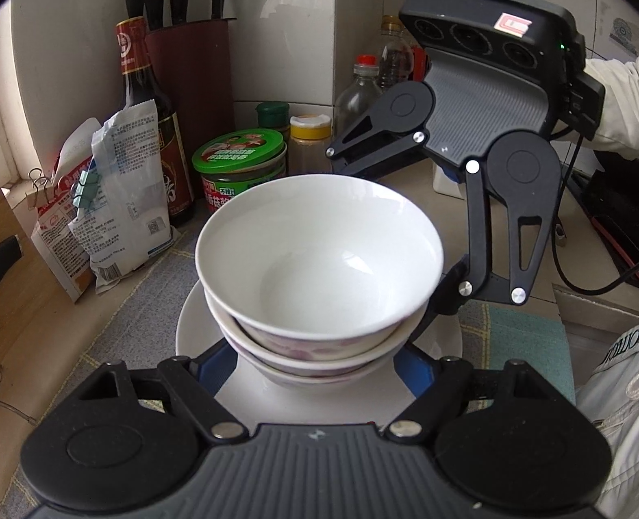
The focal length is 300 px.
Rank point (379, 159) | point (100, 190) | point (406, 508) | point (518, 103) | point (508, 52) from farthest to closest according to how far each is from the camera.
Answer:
point (100, 190), point (379, 159), point (518, 103), point (508, 52), point (406, 508)

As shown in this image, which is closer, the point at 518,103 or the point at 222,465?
the point at 222,465

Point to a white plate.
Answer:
(205,334)

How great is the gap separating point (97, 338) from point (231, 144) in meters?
0.243

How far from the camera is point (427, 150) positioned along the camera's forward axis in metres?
0.157

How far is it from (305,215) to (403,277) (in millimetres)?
65

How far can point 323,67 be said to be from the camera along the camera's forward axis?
316 millimetres

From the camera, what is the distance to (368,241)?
16.7 cm

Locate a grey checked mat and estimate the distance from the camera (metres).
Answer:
(128, 318), 0.229 metres

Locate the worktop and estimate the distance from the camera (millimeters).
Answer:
[426, 179], 426 millimeters

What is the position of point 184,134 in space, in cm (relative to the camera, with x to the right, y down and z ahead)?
(-15.2, -14.2, 29.8)

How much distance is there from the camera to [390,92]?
0.577 ft

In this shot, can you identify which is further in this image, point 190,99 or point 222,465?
point 190,99

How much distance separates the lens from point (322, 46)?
11.70 inches

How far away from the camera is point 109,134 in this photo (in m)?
0.204

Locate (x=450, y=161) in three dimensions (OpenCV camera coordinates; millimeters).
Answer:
(69, -52, 144)

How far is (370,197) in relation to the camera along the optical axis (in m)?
0.164

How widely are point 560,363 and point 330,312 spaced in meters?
0.223

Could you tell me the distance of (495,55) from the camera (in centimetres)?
10.6

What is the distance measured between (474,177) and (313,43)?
28.5 centimetres
